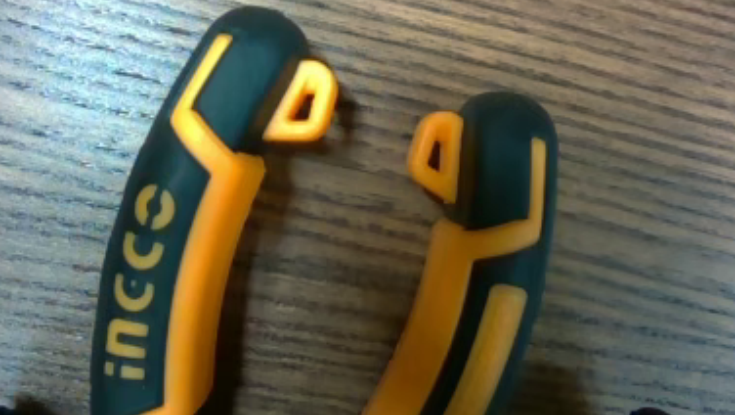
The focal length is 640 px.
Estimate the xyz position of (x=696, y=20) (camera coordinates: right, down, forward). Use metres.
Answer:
(0.052, -0.030, 0.104)

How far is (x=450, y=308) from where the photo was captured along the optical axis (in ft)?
0.266

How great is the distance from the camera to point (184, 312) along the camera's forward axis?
0.257ft

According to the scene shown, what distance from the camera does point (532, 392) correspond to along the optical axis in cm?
10.5

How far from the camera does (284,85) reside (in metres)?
0.080

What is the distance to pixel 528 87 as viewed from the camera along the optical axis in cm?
10.2

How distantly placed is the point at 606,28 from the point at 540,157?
0.035 meters

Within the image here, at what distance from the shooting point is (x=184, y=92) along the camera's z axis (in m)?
0.076

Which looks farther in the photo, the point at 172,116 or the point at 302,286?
the point at 302,286

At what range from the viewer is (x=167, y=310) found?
0.252ft

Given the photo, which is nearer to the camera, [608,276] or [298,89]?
[298,89]

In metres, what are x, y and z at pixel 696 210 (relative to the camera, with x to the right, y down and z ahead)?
(0.053, 0.000, 0.106)

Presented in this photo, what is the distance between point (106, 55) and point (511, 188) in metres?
0.063

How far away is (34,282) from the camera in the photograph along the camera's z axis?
96 mm

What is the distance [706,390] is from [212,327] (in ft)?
0.268

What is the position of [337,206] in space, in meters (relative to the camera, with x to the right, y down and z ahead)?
(-0.005, 0.000, 0.100)

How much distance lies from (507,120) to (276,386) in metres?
0.054

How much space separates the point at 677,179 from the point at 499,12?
0.129 ft

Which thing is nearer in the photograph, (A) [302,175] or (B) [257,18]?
(B) [257,18]

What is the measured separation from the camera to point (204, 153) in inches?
2.98

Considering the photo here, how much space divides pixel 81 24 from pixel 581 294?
89 mm
